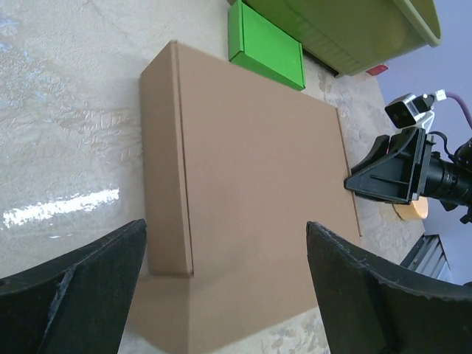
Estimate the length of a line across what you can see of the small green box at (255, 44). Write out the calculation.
Actual size ≈ 13.6 cm
Edges: (228, 25), (305, 81)
Apparent size = √((305 - 228)² + (81 - 25)²) = 95 px
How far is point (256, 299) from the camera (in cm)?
23.7
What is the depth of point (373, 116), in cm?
64.9
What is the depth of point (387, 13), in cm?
38.3
